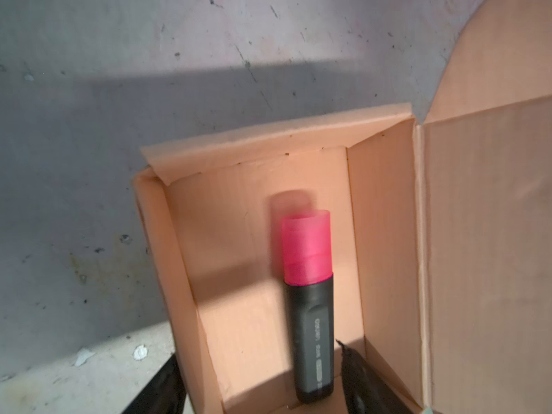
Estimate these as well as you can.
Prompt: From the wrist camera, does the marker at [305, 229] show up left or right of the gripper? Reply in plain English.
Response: In this image, the marker sits on the gripper's right.

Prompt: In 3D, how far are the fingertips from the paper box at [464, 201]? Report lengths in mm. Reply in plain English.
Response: Distance from the fingertips to the paper box: 97mm.

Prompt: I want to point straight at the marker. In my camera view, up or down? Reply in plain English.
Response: In the wrist camera frame, the gripper points at the marker by going up.

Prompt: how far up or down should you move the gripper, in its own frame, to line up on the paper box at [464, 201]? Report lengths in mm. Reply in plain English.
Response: The gripper's vertical error to the paper box at [464, 201], expressed in its own frame, is 54mm up.

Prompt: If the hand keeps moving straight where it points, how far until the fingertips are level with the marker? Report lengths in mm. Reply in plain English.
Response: The axial distance from the jaws to the marker is 35mm.

